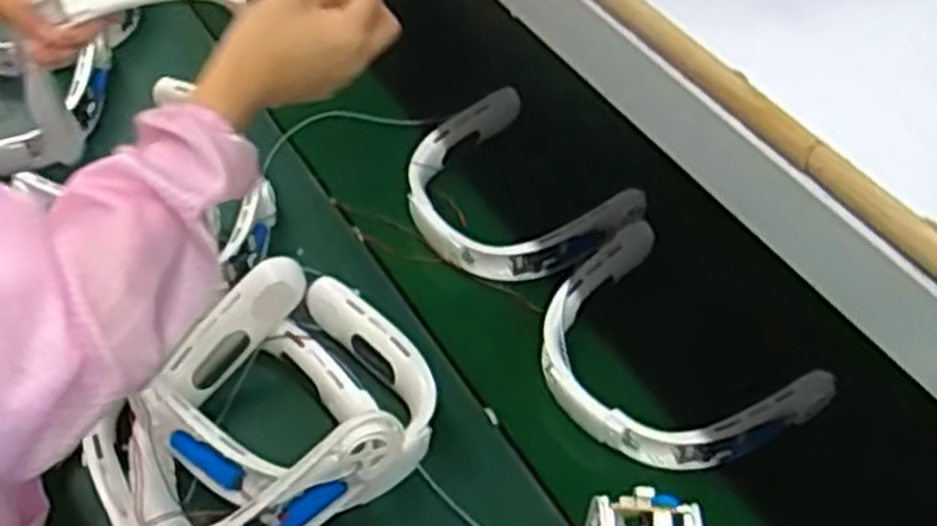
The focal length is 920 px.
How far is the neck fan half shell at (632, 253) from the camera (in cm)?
84.7
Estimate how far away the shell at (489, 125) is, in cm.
98.0
